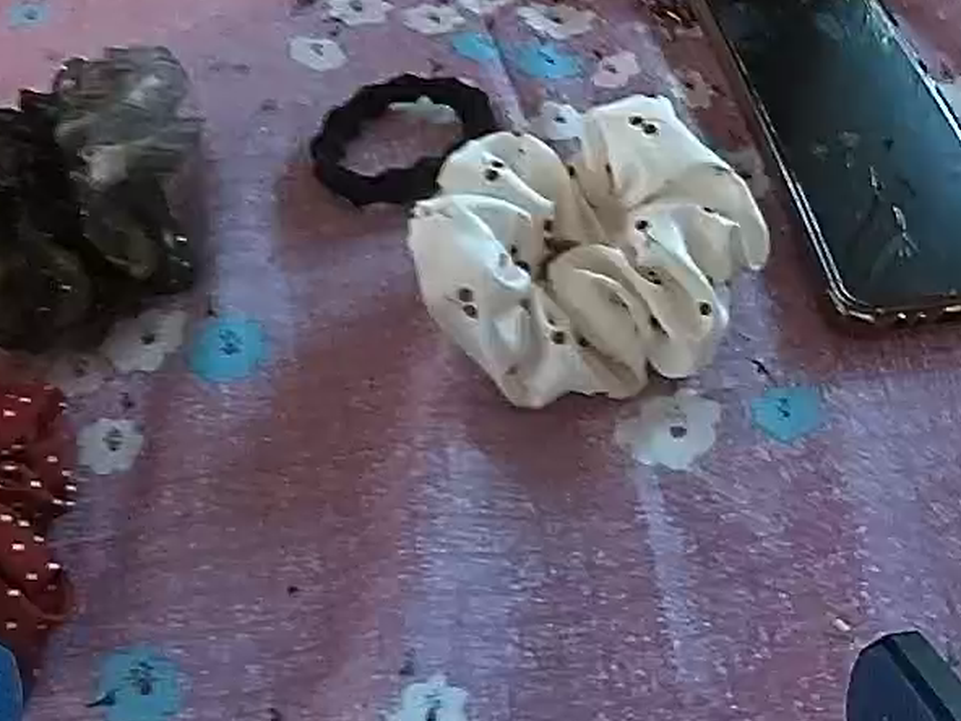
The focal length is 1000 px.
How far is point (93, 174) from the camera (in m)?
0.259
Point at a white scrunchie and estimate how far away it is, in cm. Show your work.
Pixel: (575, 278)
Edge pixels: (568, 165), (630, 396)
Apparent size = √((630 − 568)² + (396 − 165)²) = 239 px
Actual size ≈ 6.5 cm
Depth = focal length × actual size ÷ apparent size = 1000 × 6.5 ÷ 239 = 27.2 cm
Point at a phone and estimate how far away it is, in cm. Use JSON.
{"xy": [900, 205], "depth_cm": 28.0}
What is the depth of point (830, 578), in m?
0.226
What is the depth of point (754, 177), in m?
0.305
